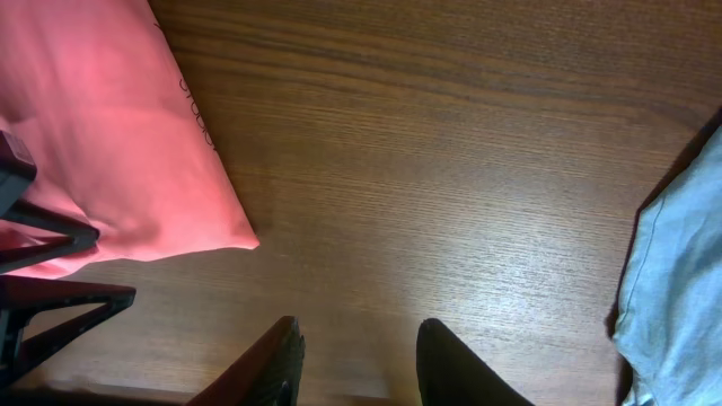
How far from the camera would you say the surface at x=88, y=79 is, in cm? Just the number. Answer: 21.7
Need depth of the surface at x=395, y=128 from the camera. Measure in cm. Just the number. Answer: 25.3
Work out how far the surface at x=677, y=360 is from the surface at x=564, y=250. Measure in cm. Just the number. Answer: 12.8
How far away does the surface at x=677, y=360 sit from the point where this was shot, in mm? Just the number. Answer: 289
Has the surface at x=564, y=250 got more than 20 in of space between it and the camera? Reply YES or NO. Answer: NO
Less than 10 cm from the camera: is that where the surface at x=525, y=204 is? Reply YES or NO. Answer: NO
